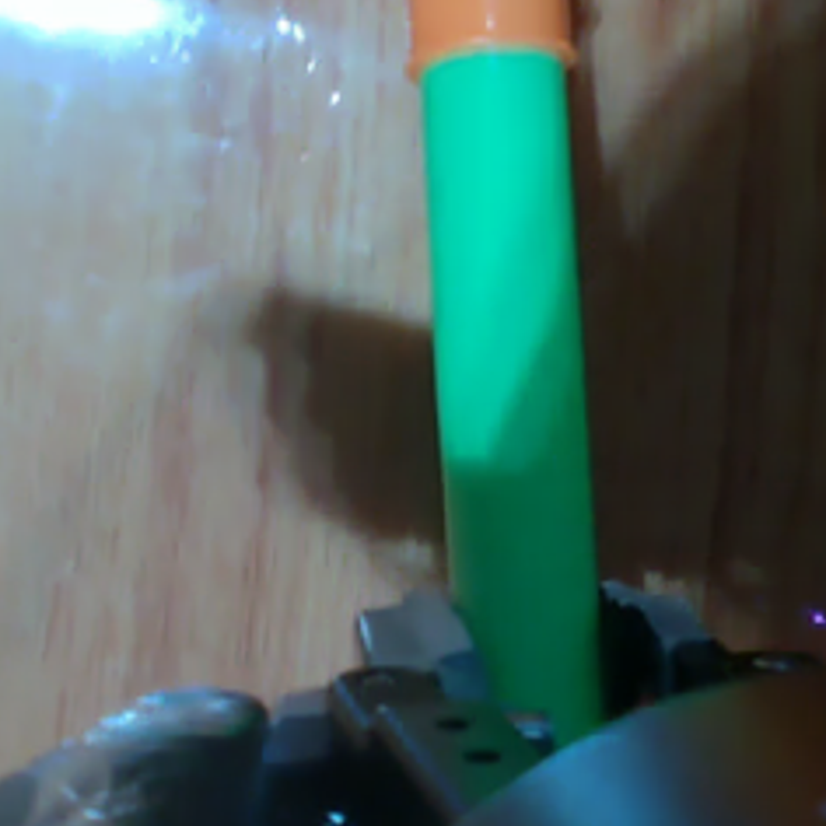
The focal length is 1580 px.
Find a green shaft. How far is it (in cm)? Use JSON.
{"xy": [495, 120], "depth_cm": 18.6}
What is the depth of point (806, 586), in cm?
27.0
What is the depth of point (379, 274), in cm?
26.2
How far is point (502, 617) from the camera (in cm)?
17.7
